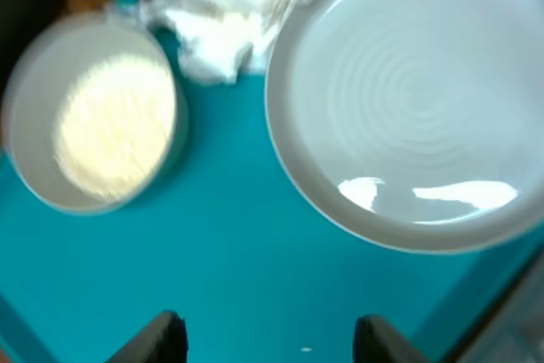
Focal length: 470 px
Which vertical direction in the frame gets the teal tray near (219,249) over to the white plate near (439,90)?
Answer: up
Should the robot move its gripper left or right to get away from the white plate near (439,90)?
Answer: left
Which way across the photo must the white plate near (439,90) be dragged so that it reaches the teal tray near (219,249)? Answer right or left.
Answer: left
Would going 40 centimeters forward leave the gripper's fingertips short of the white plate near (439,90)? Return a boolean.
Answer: False
